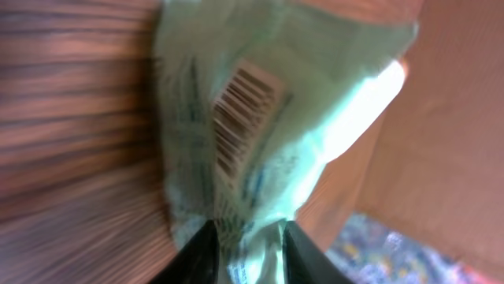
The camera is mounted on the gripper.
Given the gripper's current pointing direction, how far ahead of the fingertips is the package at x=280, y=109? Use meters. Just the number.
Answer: 0.014
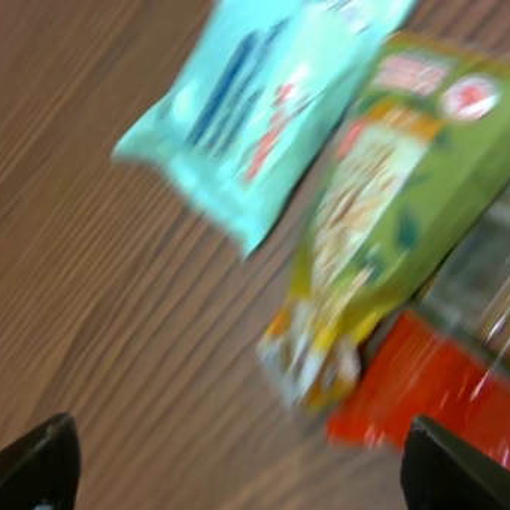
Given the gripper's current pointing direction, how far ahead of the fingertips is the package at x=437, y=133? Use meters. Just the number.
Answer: 0.083
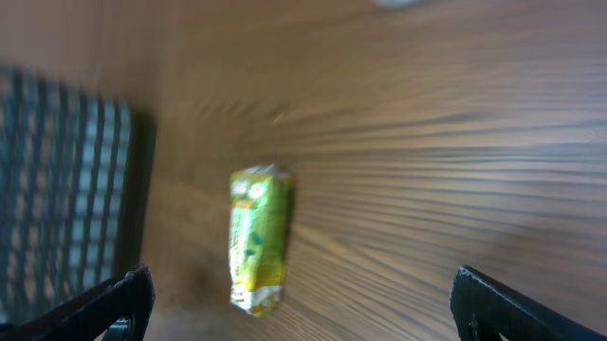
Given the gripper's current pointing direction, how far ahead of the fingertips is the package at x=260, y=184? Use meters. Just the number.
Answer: 0.181
